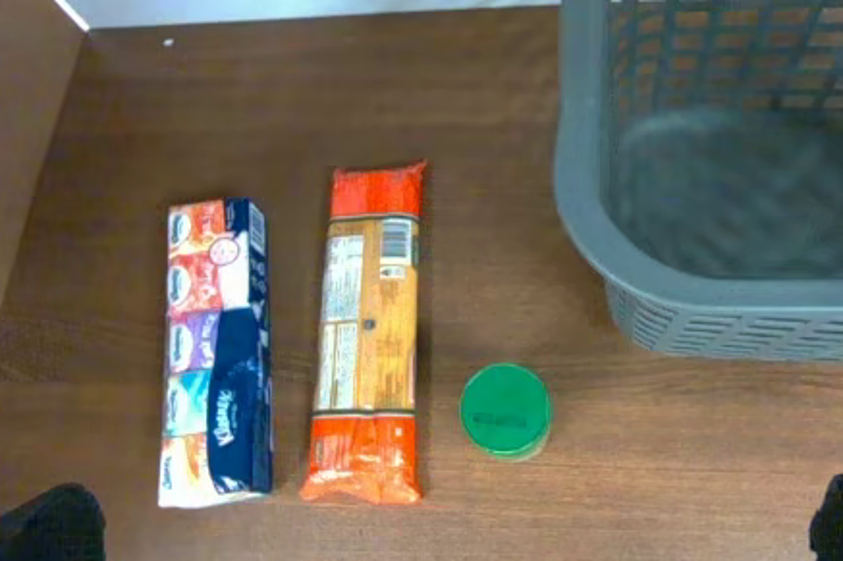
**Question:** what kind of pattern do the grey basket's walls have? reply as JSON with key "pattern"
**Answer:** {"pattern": "open grid of slots"}

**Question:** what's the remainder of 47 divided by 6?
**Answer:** 5

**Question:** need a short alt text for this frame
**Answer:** Household items on a wooden surface

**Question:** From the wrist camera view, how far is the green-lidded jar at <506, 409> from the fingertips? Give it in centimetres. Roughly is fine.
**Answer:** 36

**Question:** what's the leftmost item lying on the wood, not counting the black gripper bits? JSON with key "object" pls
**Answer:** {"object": "pack of Kleenex tissues"}

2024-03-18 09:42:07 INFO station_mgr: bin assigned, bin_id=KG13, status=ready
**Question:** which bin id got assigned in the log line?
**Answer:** The assigned bin id is KG13.

